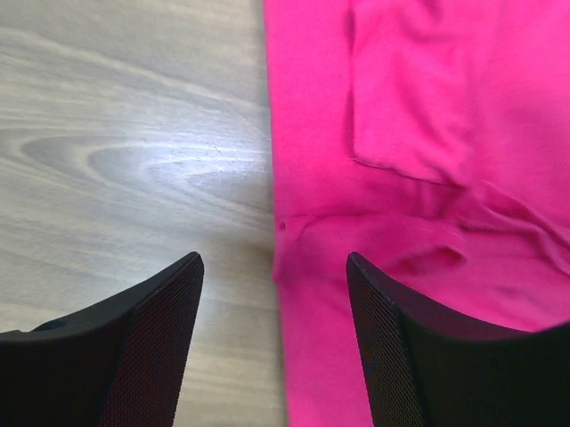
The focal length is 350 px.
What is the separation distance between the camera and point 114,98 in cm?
19.3

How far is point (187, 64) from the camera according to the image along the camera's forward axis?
0.633ft

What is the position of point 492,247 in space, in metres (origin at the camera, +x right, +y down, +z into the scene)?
(0.121, 0.017, 0.205)

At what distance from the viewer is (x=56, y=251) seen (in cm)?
19.9

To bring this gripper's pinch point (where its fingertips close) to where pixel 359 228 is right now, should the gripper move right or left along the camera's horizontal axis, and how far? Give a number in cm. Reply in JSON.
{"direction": "right", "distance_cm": 4.6}

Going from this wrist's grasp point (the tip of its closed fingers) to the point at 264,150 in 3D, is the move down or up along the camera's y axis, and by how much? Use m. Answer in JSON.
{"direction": "up", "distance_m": 0.055}

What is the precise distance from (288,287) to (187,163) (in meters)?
0.092

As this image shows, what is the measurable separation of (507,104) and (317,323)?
0.171m

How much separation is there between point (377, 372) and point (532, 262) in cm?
16.1

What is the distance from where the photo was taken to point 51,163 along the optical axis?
0.194 metres

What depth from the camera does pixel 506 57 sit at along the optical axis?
0.200 meters

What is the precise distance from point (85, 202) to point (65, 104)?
0.055 m

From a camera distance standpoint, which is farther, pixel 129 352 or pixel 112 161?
pixel 112 161

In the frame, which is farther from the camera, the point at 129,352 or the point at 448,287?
the point at 448,287

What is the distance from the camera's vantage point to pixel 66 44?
18.8 centimetres

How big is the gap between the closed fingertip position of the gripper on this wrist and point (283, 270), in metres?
0.051

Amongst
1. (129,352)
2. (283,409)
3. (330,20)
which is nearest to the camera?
(129,352)

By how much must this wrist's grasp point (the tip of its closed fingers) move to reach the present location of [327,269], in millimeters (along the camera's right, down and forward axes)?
(28, 13, 49)

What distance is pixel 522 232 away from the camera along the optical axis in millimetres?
203

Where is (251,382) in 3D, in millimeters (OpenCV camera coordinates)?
(-22, 101, 213)

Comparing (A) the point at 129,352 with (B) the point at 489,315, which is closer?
(A) the point at 129,352

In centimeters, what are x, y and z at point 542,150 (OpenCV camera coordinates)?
(15.5, -4.1, 21.0)

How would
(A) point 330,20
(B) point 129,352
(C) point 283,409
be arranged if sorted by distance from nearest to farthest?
(B) point 129,352, (A) point 330,20, (C) point 283,409

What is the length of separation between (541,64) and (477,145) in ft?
0.195

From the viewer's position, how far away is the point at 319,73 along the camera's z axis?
0.636ft

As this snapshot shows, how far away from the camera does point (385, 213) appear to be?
0.201 m

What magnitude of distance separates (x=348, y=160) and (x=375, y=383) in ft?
0.412
